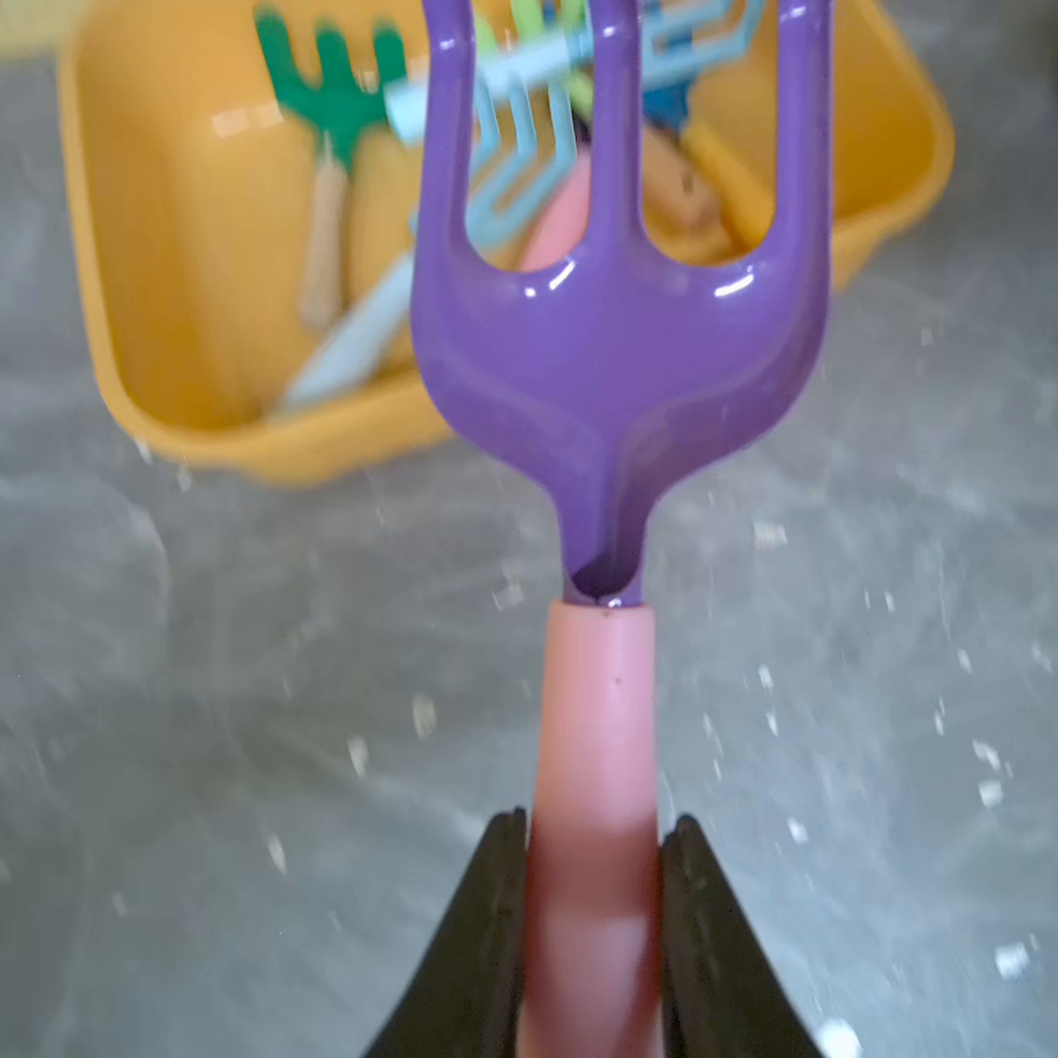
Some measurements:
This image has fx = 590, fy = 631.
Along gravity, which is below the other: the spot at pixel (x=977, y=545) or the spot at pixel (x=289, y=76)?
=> spot at pixel (x=977, y=545)
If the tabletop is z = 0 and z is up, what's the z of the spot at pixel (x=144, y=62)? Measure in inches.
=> 1.3
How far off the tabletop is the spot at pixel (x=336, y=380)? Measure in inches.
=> 0.7
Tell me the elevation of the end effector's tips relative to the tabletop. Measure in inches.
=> 6.0
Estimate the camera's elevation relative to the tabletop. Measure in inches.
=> 10.2
